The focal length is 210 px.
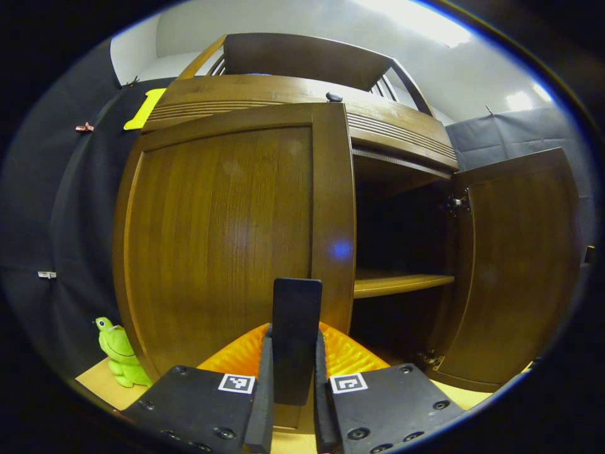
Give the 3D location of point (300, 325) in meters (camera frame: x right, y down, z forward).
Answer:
(0.000, 0.073, 0.117)

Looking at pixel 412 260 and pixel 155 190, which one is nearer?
pixel 155 190

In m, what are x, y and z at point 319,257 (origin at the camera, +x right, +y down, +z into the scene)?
(0.014, 0.028, 0.160)

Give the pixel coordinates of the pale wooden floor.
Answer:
(99,388)

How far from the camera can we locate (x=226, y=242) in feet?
0.547

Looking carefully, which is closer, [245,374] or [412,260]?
[245,374]

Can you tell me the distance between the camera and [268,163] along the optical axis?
173 millimetres

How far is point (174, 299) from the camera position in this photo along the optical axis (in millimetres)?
163

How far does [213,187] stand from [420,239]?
443mm

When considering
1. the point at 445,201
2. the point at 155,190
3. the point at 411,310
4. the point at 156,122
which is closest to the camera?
the point at 155,190

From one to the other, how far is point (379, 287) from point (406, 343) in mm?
298

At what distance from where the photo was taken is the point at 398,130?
0.284m

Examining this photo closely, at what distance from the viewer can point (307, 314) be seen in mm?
119

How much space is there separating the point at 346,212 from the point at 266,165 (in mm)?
85

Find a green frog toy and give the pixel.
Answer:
[120,354]

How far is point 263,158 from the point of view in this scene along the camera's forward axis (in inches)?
6.85

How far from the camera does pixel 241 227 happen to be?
0.168 m

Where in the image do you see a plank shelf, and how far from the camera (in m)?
(402, 283), 0.290 m

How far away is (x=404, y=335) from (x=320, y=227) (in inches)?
18.37

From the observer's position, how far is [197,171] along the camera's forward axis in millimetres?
176
